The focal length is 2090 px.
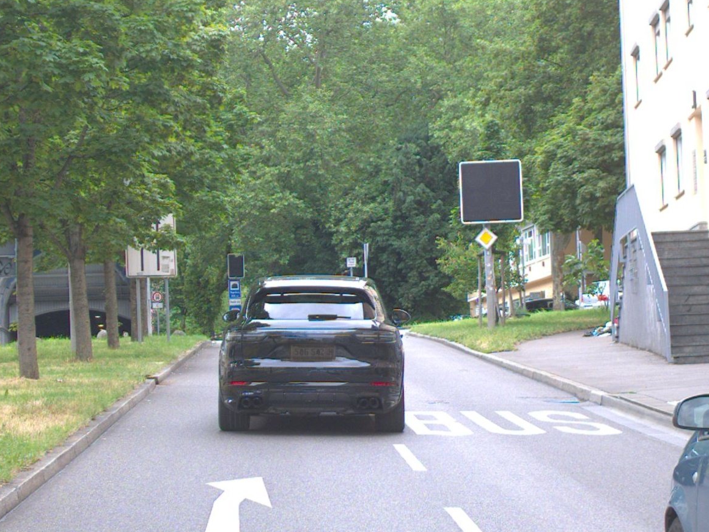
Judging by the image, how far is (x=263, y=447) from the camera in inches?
817

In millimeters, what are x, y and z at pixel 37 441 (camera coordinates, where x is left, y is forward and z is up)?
(2858, 18816, -1576)

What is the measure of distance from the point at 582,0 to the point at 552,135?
7.97 m

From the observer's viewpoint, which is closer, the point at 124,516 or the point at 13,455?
the point at 124,516

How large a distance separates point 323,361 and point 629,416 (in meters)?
6.33

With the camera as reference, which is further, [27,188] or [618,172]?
[618,172]

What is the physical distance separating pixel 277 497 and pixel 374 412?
5595 mm

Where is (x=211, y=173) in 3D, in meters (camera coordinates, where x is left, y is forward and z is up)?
(3.24, 47.43, 2.07)

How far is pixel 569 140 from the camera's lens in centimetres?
5419

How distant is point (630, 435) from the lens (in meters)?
23.0

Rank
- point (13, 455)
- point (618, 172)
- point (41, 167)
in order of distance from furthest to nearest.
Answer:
point (618, 172) → point (41, 167) → point (13, 455)

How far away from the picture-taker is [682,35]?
144 feet

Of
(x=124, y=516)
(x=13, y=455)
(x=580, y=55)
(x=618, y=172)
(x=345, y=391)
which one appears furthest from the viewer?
(x=580, y=55)

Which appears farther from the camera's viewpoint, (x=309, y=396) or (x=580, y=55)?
(x=580, y=55)

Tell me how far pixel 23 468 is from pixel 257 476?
2.31 m

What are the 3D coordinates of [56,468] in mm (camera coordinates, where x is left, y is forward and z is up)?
(2375, 16629, -1603)

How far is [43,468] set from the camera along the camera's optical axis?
1623 cm

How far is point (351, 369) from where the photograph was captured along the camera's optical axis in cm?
2112

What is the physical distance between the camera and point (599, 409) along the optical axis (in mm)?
27531

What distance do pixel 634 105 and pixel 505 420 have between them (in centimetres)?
2790

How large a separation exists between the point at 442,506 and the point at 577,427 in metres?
9.22

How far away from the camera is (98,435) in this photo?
2070 cm

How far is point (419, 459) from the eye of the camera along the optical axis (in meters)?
19.2
